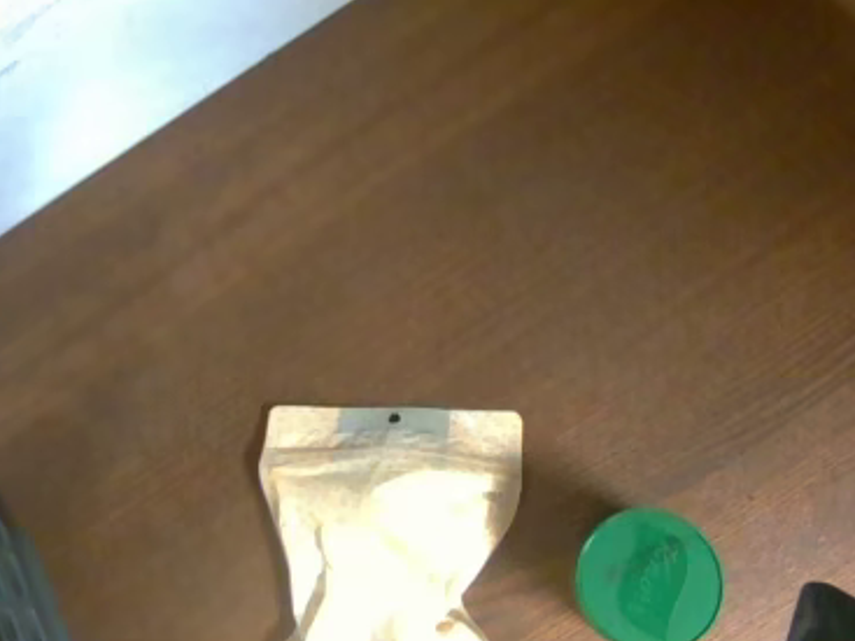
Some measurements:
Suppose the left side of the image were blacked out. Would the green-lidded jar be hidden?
No.
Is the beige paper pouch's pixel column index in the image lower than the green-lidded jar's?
Yes.
